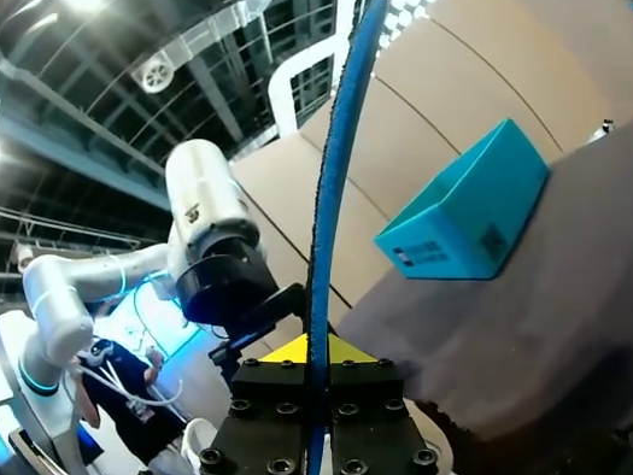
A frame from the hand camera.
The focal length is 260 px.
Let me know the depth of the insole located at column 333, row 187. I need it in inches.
3.1 inches
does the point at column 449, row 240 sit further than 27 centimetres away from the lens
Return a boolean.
true
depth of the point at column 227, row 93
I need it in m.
4.379 metres
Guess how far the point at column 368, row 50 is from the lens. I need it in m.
0.062 metres
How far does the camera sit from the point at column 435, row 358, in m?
0.275 metres
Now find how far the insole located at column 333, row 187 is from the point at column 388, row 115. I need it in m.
2.031 metres
